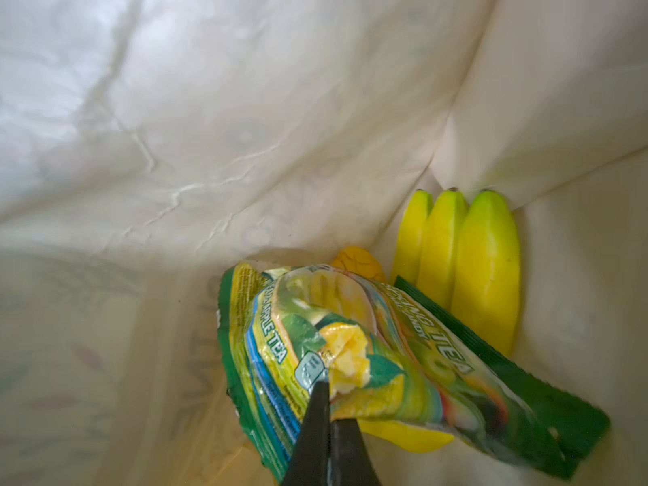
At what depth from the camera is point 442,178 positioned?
218 millimetres

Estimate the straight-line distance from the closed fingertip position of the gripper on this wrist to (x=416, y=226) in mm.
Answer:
157

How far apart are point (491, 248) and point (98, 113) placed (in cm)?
19.6

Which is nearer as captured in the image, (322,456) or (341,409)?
(322,456)

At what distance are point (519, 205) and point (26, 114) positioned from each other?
245 millimetres

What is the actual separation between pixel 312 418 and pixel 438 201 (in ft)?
0.565

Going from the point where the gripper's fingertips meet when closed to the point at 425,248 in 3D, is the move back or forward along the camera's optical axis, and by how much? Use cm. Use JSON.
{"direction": "forward", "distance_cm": 11.1}

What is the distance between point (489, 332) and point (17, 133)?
0.218 m

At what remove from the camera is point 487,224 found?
0.572 ft

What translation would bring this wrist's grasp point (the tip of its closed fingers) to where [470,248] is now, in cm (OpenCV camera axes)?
(9.7, -4.6, 8.5)

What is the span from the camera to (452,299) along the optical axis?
7.48 inches

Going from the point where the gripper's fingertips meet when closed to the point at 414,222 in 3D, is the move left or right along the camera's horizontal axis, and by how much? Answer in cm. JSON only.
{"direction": "right", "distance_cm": 7.3}

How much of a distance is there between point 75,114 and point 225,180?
2.16 inches

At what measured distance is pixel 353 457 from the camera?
0.065 m

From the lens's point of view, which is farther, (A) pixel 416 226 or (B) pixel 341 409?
(A) pixel 416 226

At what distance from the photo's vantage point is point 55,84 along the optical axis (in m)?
0.066

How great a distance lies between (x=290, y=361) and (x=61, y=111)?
0.098m

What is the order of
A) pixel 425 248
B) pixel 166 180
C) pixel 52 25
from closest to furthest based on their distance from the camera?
pixel 52 25 < pixel 166 180 < pixel 425 248

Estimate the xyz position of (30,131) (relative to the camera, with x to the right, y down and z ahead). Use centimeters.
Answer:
(-7.3, -2.6, 6.9)

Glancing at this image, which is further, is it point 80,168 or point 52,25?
point 80,168

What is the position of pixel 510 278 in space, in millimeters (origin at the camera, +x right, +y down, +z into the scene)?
(116, 21, 169)

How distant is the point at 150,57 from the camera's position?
7.0cm

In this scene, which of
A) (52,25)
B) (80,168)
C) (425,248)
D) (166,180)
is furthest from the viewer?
(425,248)

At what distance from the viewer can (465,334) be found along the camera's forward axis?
0.163 m

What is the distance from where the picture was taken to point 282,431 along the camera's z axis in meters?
0.104

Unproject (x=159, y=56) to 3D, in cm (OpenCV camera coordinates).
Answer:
(-4.2, -4.5, 7.0)

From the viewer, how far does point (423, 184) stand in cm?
23.9
